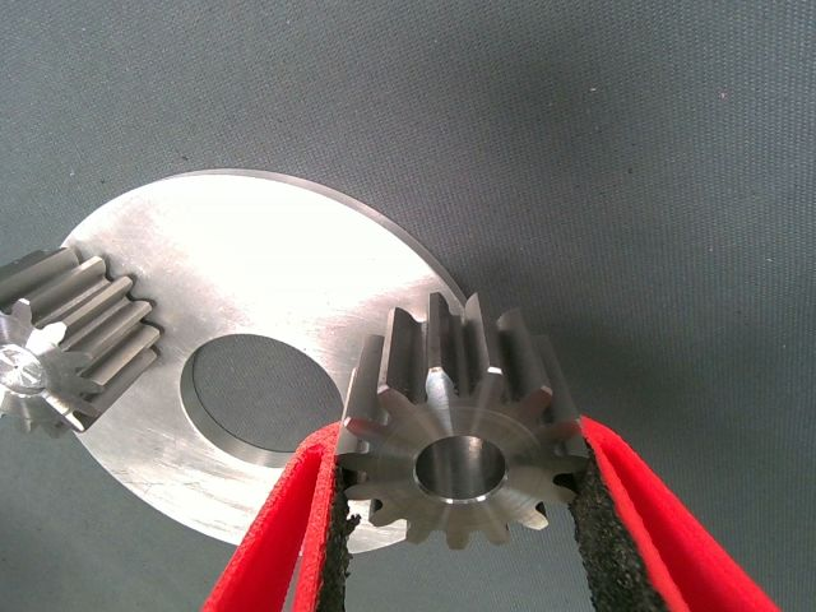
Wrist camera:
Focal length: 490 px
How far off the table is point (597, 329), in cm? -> 0.0 centimetres.
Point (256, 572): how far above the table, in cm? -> 7.9 centimetres.
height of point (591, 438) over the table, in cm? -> 5.4 centimetres.
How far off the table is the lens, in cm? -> 11.9 centimetres.
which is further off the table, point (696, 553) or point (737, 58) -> Point (696, 553).
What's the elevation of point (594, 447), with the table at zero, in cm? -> 5.6 centimetres.
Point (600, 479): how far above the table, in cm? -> 6.2 centimetres.
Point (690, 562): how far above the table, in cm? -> 7.4 centimetres.
